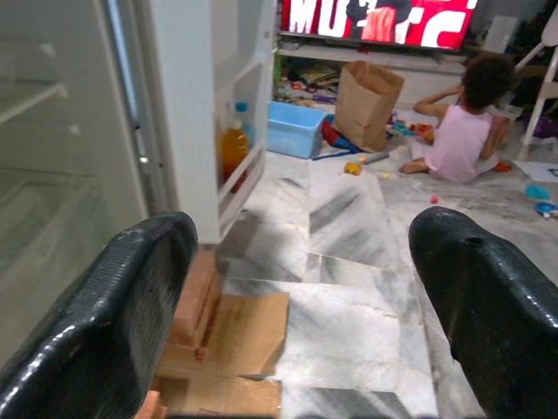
How far back from the lens is the spot at [140, 58]?
Answer:
0.552 metres
How far back from the lens is the spot at [115, 117]?
Answer:
0.594 metres
How far back from the lens is the spot at [245, 50]?
Answer:
0.866 metres
How far back from the lens is the spot at [74, 53]?
Answer:
0.531 metres
